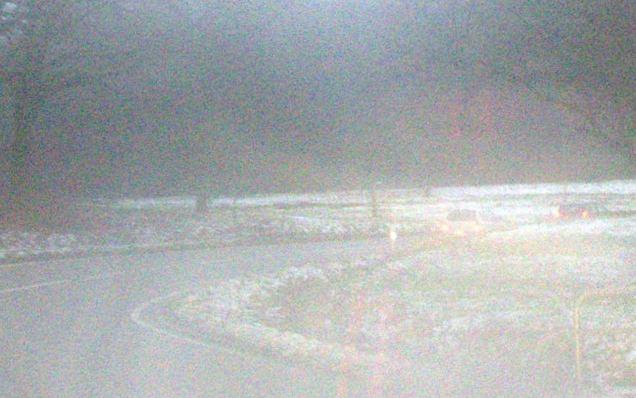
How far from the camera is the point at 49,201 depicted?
79.2 m

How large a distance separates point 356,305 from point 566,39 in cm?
1585

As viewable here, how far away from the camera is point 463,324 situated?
30332 millimetres

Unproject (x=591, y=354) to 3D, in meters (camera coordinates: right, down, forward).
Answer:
(3.02, 1.70, 24.88)

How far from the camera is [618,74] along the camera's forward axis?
49130mm

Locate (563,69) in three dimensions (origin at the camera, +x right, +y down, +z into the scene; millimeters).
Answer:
(6391, -3334, 58726)

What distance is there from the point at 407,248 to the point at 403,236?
39 cm

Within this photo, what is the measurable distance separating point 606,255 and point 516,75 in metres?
6.62

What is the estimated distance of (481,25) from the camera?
48.4 metres

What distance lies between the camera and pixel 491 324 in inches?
1137

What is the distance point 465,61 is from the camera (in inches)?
1948

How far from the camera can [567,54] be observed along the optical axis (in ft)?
164

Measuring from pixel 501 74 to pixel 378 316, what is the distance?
15299 mm

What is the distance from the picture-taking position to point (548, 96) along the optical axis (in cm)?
4981

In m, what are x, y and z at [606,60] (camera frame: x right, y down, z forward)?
(6.27, -3.00, 49.12)

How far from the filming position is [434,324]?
100 feet
